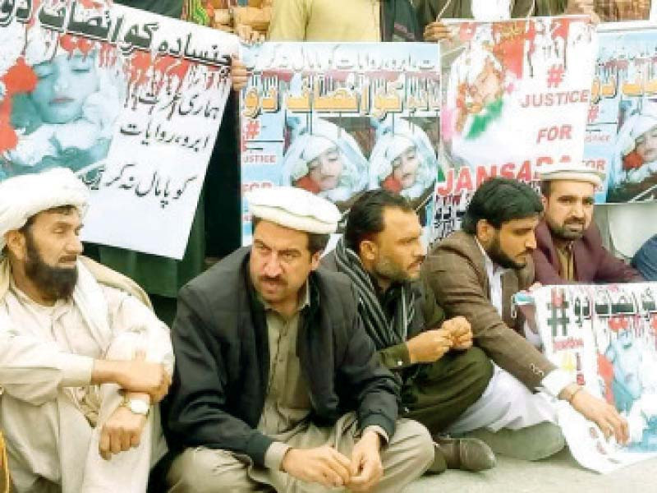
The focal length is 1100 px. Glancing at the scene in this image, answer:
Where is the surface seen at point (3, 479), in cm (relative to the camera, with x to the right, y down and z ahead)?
(-94, 67, 319)

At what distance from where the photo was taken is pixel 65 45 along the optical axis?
15.1 feet

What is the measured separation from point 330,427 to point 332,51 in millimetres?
1989

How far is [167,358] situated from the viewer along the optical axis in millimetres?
3617

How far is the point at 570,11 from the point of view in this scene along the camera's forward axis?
5.77 meters

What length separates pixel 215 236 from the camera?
548 centimetres

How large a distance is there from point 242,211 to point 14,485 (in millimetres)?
2010

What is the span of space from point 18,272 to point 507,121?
9.27 feet

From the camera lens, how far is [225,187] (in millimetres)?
5363

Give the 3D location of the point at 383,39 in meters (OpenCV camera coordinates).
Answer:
(0.27, -1.02, 5.46)

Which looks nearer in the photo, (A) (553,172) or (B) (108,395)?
(B) (108,395)

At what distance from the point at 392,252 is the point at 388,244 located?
0.12ft

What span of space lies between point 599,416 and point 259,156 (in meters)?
1.95

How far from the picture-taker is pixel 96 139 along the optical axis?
15.4 feet

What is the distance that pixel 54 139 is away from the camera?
462cm

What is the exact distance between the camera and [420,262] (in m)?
4.40

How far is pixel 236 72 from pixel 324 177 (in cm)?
65

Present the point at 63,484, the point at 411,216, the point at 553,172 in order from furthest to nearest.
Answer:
the point at 553,172, the point at 411,216, the point at 63,484

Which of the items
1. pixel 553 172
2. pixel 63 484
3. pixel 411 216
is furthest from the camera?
pixel 553 172

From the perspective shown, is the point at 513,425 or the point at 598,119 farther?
the point at 598,119

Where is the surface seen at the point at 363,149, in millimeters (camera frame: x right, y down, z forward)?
(166, -463, 5254)

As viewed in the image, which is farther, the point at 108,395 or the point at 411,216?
the point at 411,216

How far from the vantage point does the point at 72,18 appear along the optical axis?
4.61m
